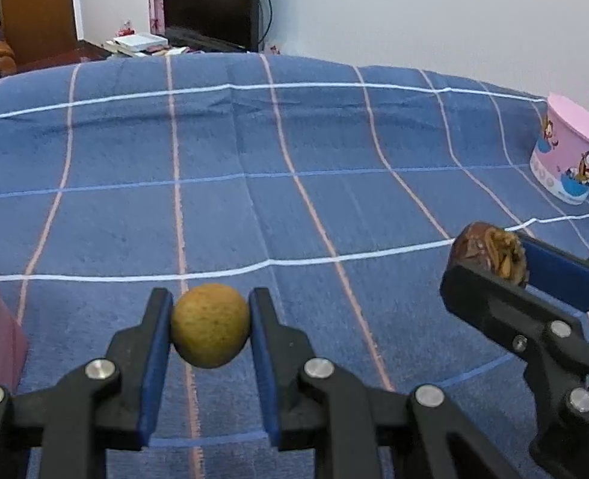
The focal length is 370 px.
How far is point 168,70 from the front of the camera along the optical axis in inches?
11.20

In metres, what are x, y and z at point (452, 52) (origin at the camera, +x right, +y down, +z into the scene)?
(0.527, -0.552, 0.973)

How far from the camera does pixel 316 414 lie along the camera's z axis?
0.245 ft

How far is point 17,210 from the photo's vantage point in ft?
0.676

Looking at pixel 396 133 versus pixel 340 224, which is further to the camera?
pixel 396 133

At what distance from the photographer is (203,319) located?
0.103 metres

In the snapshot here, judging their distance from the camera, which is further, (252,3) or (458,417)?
(252,3)

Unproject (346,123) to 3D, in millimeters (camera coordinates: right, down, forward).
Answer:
(49, -102, 318)

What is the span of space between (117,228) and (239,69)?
0.596 feet

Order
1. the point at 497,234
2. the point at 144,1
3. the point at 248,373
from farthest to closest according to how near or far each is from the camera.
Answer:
1. the point at 144,1
2. the point at 248,373
3. the point at 497,234

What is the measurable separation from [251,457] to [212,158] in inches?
8.49

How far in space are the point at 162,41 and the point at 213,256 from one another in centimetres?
197.9

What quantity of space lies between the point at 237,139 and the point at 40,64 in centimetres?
404.0

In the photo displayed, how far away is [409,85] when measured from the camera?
34.0cm

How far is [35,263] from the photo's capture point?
17.6 cm

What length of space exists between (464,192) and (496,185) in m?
0.054

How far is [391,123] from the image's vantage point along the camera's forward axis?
329mm

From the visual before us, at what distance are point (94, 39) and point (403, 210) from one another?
397.4 cm

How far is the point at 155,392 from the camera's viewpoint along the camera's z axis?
7.8 centimetres

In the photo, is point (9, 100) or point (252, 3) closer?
point (9, 100)

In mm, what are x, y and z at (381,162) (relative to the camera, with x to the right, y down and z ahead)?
(78, -66, 314)

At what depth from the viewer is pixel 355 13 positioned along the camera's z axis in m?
1.144

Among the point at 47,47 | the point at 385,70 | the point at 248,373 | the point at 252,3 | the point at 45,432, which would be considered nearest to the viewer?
the point at 45,432
